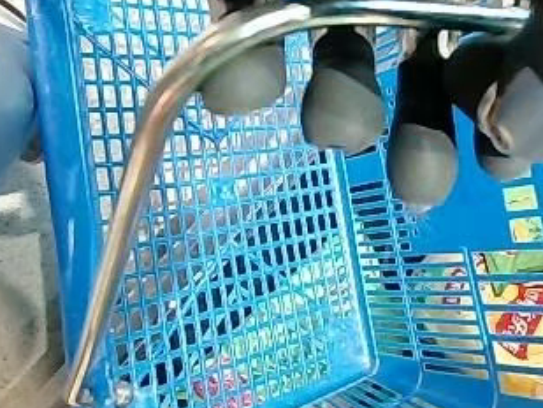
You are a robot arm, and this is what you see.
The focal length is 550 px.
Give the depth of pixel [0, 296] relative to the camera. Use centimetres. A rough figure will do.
Around 78 cm.

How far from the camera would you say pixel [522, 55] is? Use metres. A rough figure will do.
It's roughly 0.08 m from the lens.

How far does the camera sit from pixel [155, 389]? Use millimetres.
About 375 mm from the camera.

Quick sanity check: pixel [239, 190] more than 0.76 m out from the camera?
no

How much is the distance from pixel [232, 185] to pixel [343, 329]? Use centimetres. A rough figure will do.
I get 15 cm.

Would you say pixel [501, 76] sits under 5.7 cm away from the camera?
no

